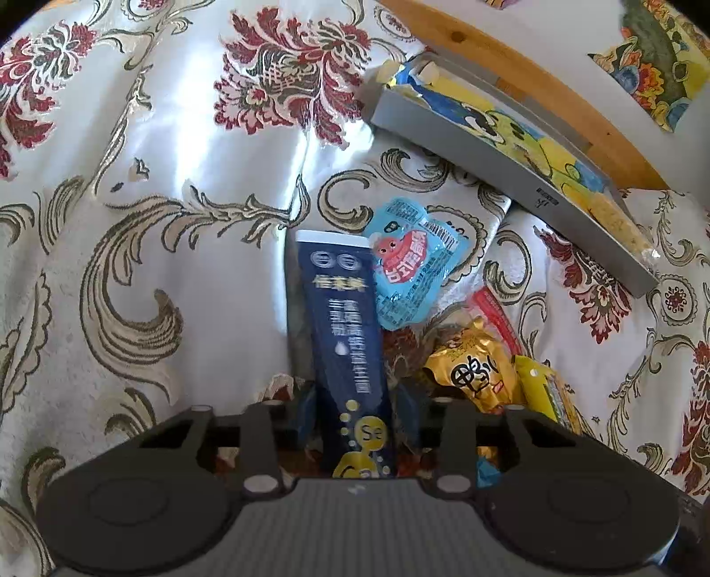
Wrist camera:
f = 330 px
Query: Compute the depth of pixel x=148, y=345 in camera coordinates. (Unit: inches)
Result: 4.7 inches
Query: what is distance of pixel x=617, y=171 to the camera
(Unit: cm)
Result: 39.7 centimeters
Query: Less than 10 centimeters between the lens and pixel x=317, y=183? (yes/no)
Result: no
